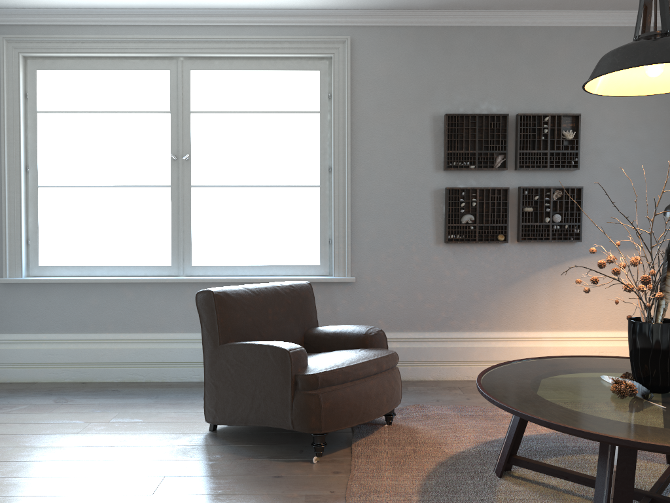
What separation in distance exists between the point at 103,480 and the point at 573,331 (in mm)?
3390

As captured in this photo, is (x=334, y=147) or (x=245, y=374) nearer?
(x=245, y=374)

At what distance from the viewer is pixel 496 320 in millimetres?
4389

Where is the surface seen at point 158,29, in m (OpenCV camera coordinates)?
(-1.32, -1.62, 4.31)

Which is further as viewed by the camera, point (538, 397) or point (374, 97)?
point (374, 97)

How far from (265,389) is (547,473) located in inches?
52.6

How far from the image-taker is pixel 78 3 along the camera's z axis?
4.13m

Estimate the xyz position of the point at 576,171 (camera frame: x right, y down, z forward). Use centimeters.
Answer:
(182, -58, 437)

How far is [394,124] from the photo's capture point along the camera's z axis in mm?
4349

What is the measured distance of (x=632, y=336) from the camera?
2.22 m

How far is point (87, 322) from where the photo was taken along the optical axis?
4.35 metres

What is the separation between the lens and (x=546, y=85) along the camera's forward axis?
172 inches

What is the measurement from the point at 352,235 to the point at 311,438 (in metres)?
1.70

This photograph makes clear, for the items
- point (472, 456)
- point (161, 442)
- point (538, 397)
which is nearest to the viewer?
point (538, 397)

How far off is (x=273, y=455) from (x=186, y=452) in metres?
0.44

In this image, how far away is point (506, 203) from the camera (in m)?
4.31

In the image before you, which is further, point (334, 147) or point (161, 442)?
point (334, 147)

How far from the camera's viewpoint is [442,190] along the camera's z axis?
4.37m

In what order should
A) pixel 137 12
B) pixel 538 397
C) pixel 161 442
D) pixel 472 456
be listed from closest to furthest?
pixel 538 397
pixel 472 456
pixel 161 442
pixel 137 12

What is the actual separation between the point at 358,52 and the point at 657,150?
2368mm

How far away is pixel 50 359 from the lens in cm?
431

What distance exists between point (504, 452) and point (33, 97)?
4.04 m

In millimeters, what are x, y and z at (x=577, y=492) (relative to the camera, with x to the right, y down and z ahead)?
(1017, 1025, 2434)
